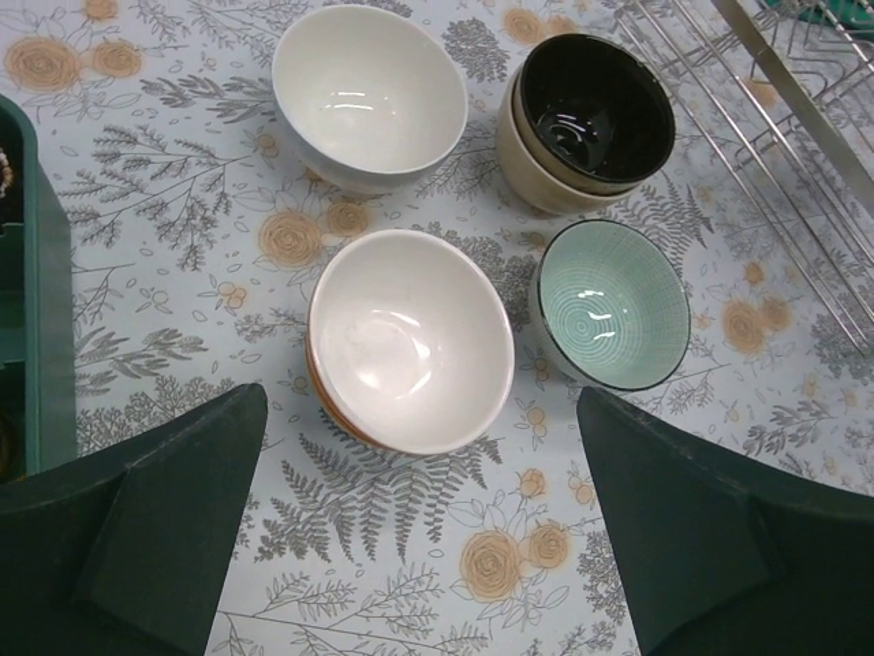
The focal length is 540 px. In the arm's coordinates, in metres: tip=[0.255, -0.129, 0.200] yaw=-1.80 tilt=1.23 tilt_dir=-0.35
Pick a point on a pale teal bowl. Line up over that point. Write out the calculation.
Pale teal bowl: pixel (609, 306)
Spot straight below the gripper: (323, 458)
Gap right in the image ≈ 0.186 m
Gap up in the image ≈ 0.107 m
Image right, in the arm's axes = (cos(yaw), sin(yaw)) = (cos(-1.80), sin(-1.80)) = (-0.227, -0.974)
Image up, in the arm's axes = (-sin(yaw), cos(yaw)) = (0.974, -0.227)
Move = gap right * image right + gap up * image up = 0.186 * (-0.227, -0.974) + 0.107 * (0.974, -0.227) = (0.062, -0.205) m
Goal = tip + move = (0.255, -0.129) + (0.062, -0.205) = (0.317, -0.334) m
Length of the move = sqrt(0.062^2 + (-0.205)^2) = 0.214 m
Lined up before moving (within 0.02 m)? 0.214 >= 0.02, so no
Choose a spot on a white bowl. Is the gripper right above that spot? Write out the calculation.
White bowl: pixel (410, 339)
Spot straight below the gripper: (323, 458)
Gap right in the image ≈ 0.043 m
Gap up in the image ≈ 0.068 m
Image right, in the arm's axes = (cos(yaw), sin(yaw)) = (cos(-1.80), sin(-1.80)) = (-0.227, -0.974)
Image up, in the arm's axes = (-sin(yaw), cos(yaw)) = (0.974, -0.227)
Move = gap right * image right + gap up * image up = 0.043 * (-0.227, -0.974) + 0.068 * (0.974, -0.227) = (0.056, -0.057) m
Goal = tip + move = (0.255, -0.129) + (0.056, -0.057) = (0.311, -0.186) m
Length of the move = sqrt(0.056^2 + (-0.057)^2) = 0.080 m
Lined up (within 0.02 m)? 0.080 >= 0.02, so no
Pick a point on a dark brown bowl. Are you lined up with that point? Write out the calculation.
Dark brown bowl: pixel (596, 107)
Spot straight below the gripper: (323, 458)
Gap right in the image ≈ 0.167 m
Gap up in the image ≈ 0.247 m
Image right, in the arm's axes = (cos(yaw), sin(yaw)) = (cos(-1.80), sin(-1.80)) = (-0.227, -0.974)
Image up, in the arm's axes = (-sin(yaw), cos(yaw)) = (0.974, -0.227)
Move = gap right * image right + gap up * image up = 0.167 * (-0.227, -0.974) + 0.247 * (0.974, -0.227) = (0.203, -0.219) m
Goal = tip + move = (0.255, -0.129) + (0.203, -0.219) = (0.458, -0.348) m
Length of the move = sqrt(0.203^2 + (-0.219)^2) = 0.299 m
Lined up (within 0.02 m)? 0.299 >= 0.02, so no
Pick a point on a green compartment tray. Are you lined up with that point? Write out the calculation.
Green compartment tray: pixel (34, 342)
Spot straight below the gripper: (323, 458)
Gap right in the image ≈ -0.129 m
Gap up in the image ≈ 0.032 m
Image right, in the arm's axes = (cos(yaw), sin(yaw)) = (cos(-1.80), sin(-1.80)) = (-0.227, -0.974)
Image up, in the arm's axes = (-sin(yaw), cos(yaw)) = (0.974, -0.227)
Move = gap right * image right + gap up * image up = -0.129 * (-0.227, -0.974) + 0.032 * (0.974, -0.227) = (0.060, 0.118) m
Goal = tip + move = (0.255, -0.129) + (0.060, 0.118) = (0.315, -0.011) m
Length of the move = sqrt(0.060^2 + 0.118^2) = 0.132 m
Lined up (within 0.02 m)? 0.132 >= 0.02, so no
